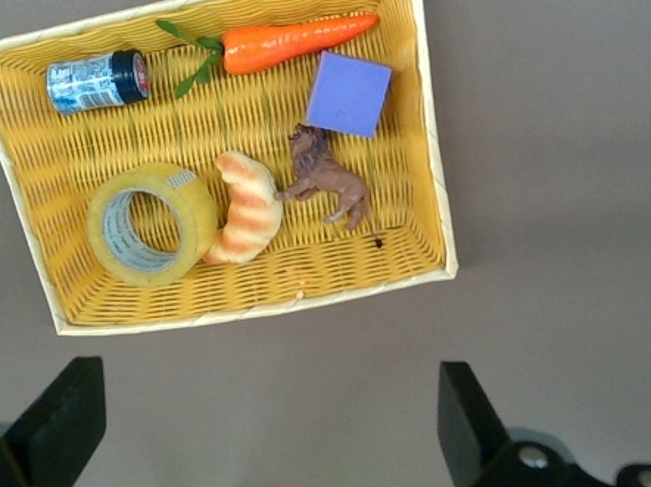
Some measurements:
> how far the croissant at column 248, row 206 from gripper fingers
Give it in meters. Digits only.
0.379
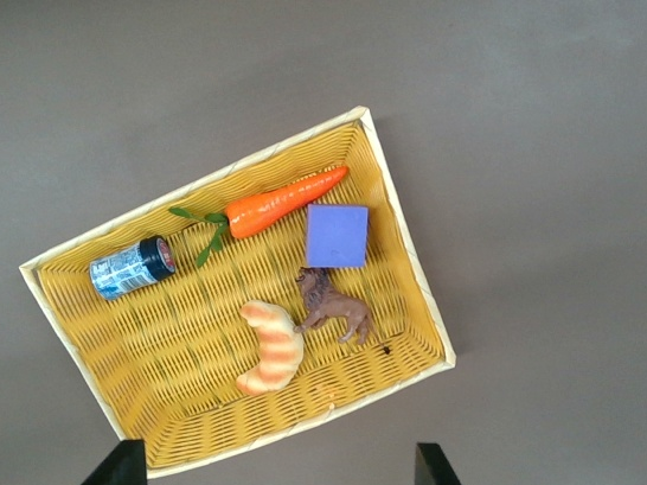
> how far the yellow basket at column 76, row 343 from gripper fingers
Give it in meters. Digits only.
0.418
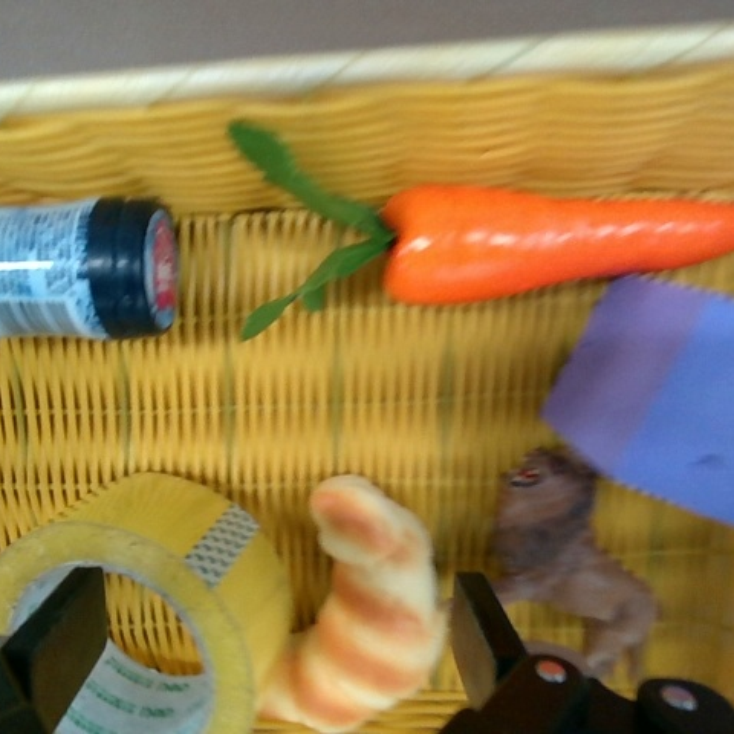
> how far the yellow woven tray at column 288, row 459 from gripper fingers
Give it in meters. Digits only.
0.086
